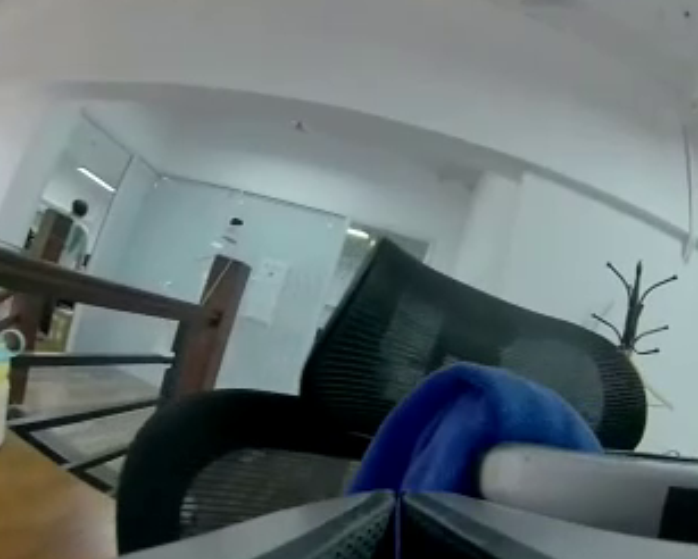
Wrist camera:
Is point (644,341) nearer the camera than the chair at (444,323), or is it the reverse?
The chair at (444,323).
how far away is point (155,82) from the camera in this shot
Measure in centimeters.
Approximately 191.4 centimeters.
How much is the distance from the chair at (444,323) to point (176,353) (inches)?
Approximately 52.3 inches.
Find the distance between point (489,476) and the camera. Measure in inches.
Approximately 3.7 inches.
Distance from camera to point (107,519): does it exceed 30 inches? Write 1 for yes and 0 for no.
0
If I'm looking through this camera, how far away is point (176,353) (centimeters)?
Approximately 132.3 centimeters.
